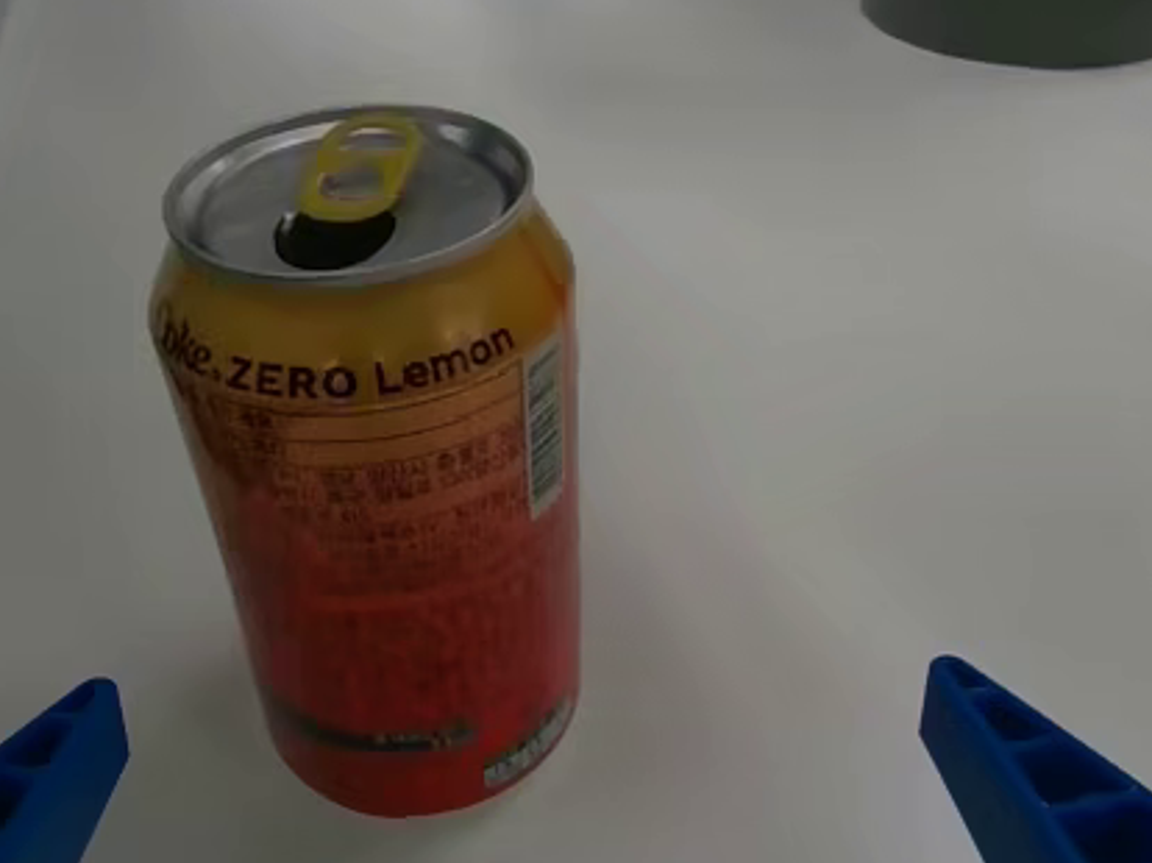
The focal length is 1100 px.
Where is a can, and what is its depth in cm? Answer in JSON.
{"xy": [371, 377], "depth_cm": 14.8}
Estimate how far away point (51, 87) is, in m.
0.520
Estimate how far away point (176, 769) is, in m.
0.223
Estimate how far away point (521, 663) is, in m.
0.196
